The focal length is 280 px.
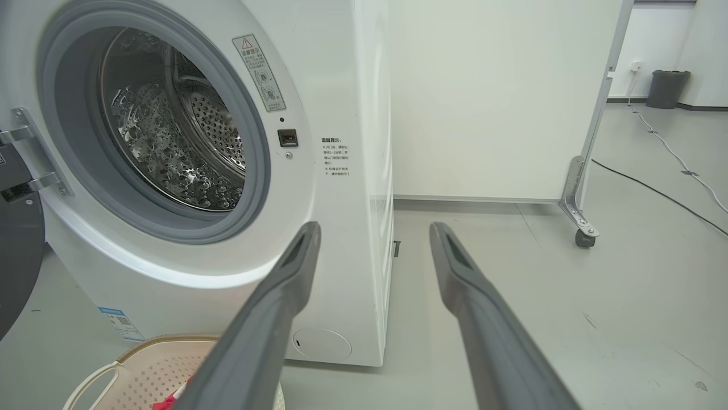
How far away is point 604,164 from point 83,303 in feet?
6.87

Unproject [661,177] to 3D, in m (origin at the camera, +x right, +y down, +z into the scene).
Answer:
(1.303, -0.109, 1.170)

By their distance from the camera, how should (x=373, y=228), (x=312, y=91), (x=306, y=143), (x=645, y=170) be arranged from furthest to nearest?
(x=645, y=170)
(x=373, y=228)
(x=306, y=143)
(x=312, y=91)

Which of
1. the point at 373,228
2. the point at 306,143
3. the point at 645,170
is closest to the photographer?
the point at 306,143

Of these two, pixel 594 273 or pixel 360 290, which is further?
pixel 594 273

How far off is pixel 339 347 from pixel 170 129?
61.9cm

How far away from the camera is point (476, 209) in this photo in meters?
1.06

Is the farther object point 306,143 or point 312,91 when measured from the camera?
point 306,143

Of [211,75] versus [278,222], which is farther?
[278,222]

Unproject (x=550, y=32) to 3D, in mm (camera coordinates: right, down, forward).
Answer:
(471, -429, 687)

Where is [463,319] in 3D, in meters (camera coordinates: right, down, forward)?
(0.027, 0.031, 0.075)

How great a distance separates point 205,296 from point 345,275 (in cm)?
25.5

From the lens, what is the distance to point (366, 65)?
281 mm

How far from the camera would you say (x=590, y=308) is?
0.64 m

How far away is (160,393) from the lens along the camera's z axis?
1.532 ft

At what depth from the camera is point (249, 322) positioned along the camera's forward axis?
0.206 feet

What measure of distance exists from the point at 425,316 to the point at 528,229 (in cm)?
51.9

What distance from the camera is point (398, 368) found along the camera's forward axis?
0.54 metres

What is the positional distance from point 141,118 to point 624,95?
3504 millimetres

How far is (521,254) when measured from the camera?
0.82 meters

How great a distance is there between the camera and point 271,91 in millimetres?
302

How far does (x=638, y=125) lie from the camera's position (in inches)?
71.50

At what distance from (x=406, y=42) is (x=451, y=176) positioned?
43.5 centimetres
